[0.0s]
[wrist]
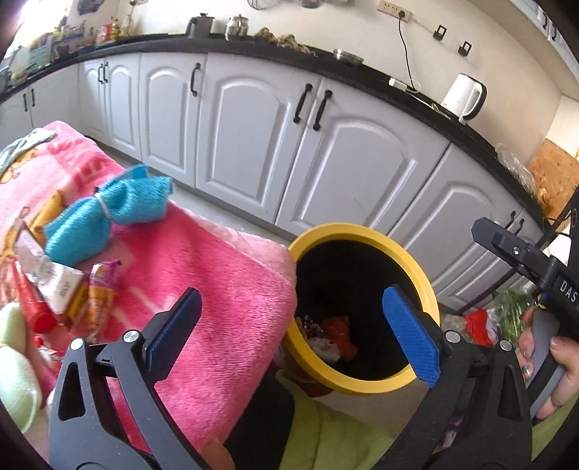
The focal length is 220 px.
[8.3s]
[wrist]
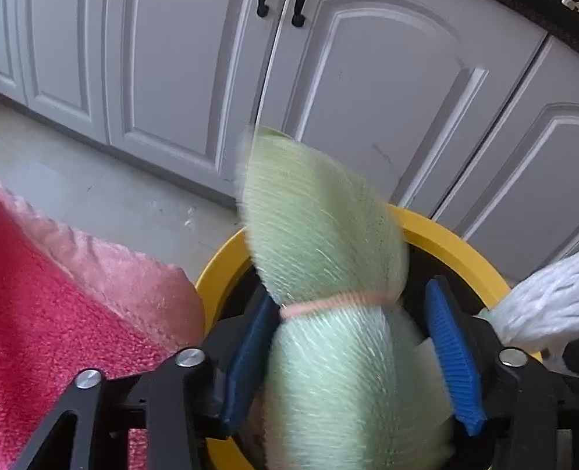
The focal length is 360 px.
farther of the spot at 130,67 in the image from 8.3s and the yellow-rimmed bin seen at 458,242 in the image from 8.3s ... The spot at 130,67 in the image from 8.3s
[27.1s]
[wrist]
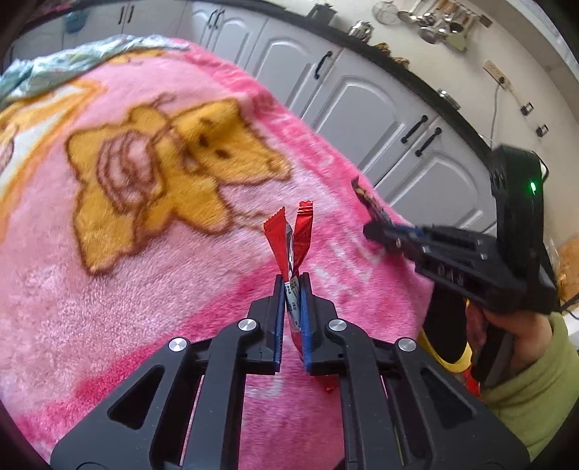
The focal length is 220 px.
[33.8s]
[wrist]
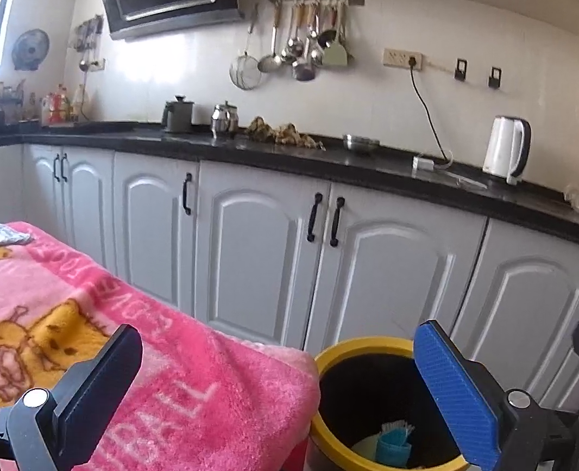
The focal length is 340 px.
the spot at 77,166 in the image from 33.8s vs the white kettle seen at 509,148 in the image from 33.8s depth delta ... 25.7 centimetres
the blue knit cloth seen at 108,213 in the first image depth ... 16.3 centimetres
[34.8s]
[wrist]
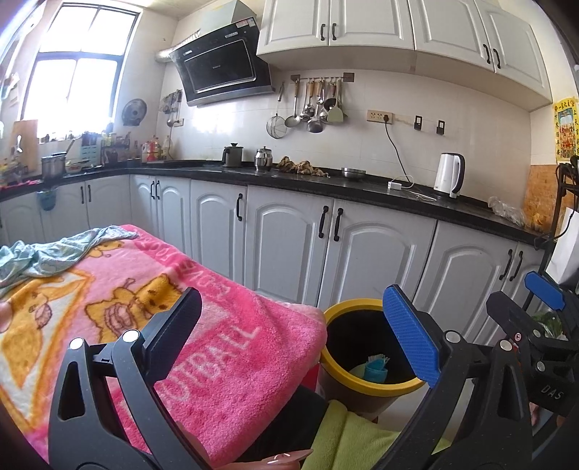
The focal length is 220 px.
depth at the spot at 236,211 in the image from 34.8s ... 101.7 centimetres
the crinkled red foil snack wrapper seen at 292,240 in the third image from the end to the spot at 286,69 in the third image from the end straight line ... 89.9 centimetres
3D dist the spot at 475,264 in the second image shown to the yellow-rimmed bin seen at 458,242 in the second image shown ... 2.6 centimetres
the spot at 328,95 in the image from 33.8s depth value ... 128.0 centimetres
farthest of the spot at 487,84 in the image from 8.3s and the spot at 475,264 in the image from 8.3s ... The spot at 487,84 in the image from 8.3s
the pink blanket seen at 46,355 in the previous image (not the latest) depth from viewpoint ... 28.5 centimetres
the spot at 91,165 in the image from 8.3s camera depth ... 91.1 centimetres
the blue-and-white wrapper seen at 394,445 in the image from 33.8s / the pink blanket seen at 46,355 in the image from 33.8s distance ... 50.5 centimetres
